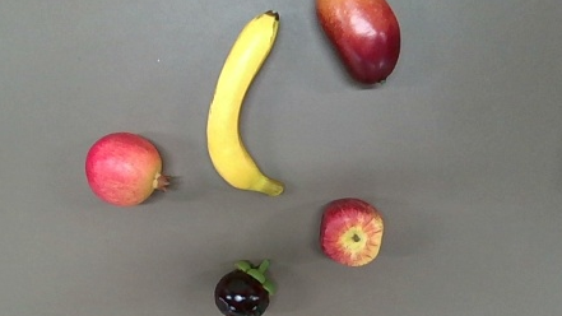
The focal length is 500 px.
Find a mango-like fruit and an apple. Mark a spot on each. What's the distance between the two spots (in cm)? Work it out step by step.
Mango-like fruit: pixel (357, 17), depth ≈ 45.5 cm
Apple: pixel (351, 231), depth ≈ 49.9 cm
Offset across the image ≈ 20.1 cm
Depth offset = 49.9 - 45.5 = 4.4 cm
Distance = √(offset across the image² + depth offset²) = √(20.1² + 4.4²) = 20.6 cm
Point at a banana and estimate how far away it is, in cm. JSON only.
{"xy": [232, 161], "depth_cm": 51.6}
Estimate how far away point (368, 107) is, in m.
0.53
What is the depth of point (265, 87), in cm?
52.7
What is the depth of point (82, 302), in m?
0.61
